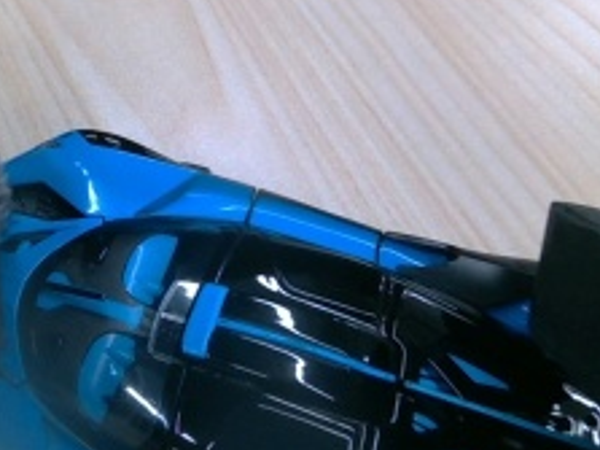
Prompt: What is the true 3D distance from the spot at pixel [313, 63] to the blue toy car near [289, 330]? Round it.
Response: about 9 cm

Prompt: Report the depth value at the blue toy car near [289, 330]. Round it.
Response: about 9 cm

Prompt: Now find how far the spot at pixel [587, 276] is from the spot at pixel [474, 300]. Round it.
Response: about 2 cm

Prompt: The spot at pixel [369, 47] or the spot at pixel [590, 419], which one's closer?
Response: the spot at pixel [590, 419]

